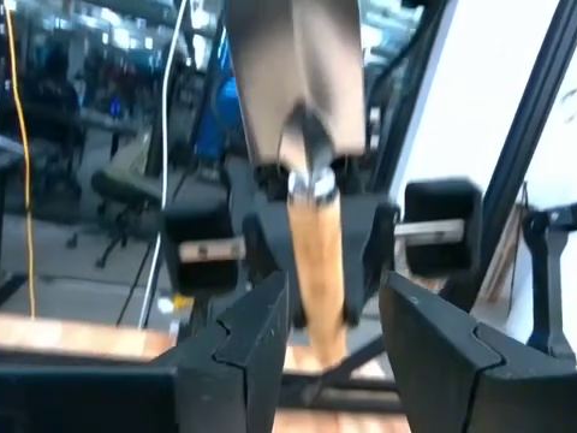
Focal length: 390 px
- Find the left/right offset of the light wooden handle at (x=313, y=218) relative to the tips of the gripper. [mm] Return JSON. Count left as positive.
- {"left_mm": 5}
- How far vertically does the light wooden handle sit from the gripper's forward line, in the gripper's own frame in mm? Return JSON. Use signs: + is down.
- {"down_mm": -12}
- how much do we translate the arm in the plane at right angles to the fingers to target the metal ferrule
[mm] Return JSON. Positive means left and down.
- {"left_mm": 5, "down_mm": -22}
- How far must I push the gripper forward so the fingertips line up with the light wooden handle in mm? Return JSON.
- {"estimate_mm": 24}
